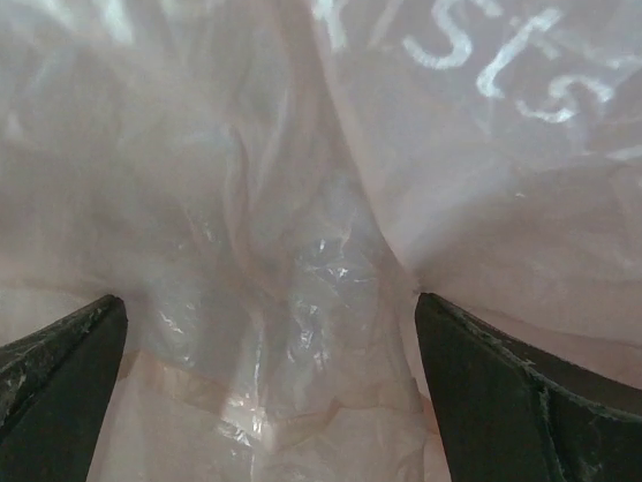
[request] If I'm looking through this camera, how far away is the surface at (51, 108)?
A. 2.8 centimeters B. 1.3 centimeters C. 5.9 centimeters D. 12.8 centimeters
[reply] D
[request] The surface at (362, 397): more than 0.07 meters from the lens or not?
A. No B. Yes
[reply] B
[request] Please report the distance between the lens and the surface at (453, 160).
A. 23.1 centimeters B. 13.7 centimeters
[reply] B
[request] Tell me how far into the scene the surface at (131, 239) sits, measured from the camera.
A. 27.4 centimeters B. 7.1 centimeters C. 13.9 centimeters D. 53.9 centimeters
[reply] C
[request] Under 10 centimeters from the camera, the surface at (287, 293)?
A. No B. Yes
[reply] A
